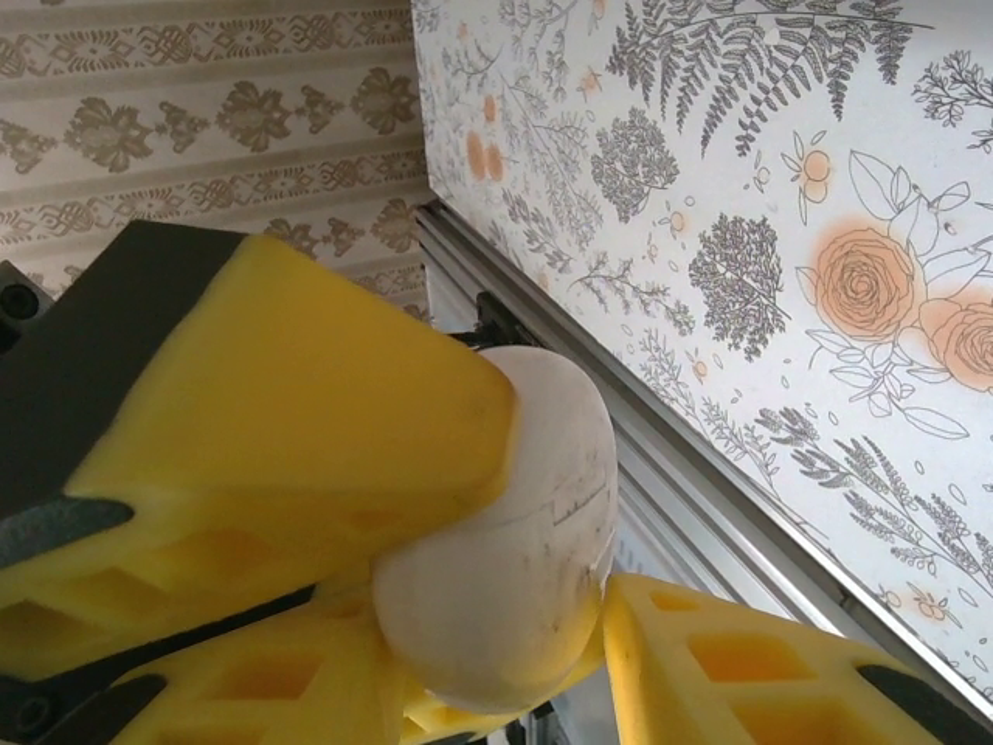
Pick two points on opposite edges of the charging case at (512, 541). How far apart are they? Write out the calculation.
Physical size ~ 4.5 cm
Endpoints: (437, 695), (591, 381)
Size in the image = sqrt((591 - 437)**2 + (695 - 381)**2) = 350 px
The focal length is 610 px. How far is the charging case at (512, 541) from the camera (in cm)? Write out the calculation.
Distance from the camera = focal length * physical size / size in the image = 610 * 4.5 / 350 = 7.8 cm
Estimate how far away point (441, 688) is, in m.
0.074
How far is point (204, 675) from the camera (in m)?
0.064
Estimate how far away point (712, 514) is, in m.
0.325
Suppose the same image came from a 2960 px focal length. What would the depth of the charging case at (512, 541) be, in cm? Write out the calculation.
Distance from the camera = focal length * physical size / size in the image = 2960 * 4.5 / 350 = 38.1 cm
